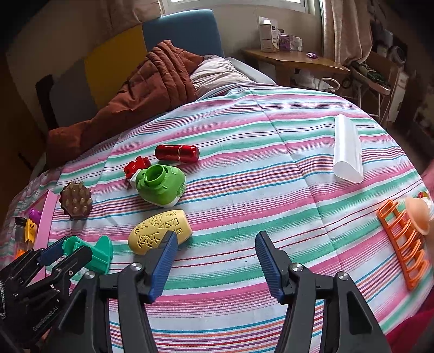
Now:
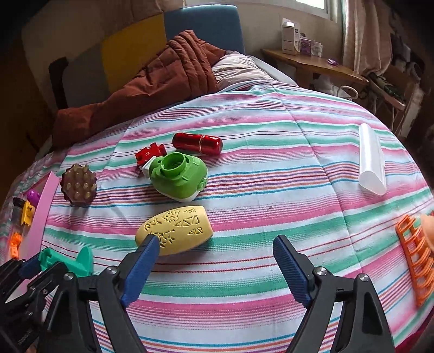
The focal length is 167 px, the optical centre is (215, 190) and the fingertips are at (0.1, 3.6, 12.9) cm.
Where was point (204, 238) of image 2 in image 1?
[185, 237]
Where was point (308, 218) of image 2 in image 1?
[280, 212]
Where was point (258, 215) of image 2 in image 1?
[232, 214]
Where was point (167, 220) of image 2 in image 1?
[152, 224]
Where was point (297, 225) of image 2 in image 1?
[270, 219]
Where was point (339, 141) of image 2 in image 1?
[314, 135]
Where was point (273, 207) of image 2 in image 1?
[246, 204]
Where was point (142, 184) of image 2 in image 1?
[131, 195]
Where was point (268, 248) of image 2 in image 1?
[242, 242]
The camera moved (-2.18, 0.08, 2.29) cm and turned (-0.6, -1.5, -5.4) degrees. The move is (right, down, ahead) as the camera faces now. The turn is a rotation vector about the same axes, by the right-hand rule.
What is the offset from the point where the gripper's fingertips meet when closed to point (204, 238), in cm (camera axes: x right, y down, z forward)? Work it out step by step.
Same point in image 1: (185, 237)
Lens distortion: too large to triangulate
Depth: about 14.3 cm
Right of the camera: about -1.0 cm
Down from the camera: about 4.3 cm
From the fingertips = (right, down, depth) - fingertips = (-1.0, 4.3, 14.3) - (0.1, 3.6, 12.9) = (-1.1, 0.7, 1.4) cm
Between the fingers? maybe
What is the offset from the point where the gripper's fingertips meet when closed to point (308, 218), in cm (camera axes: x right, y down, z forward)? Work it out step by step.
Same point in image 1: (280, 212)
Lens distortion: too large to triangulate
Depth: about 15.4 cm
Right of the camera: about 9.6 cm
Down from the camera: about 3.0 cm
From the fingertips = (right, down, depth) - fingertips = (9.6, 3.0, 15.4) - (0.1, 3.6, 12.9) = (9.5, -0.6, 2.5) cm
Between the fingers? no
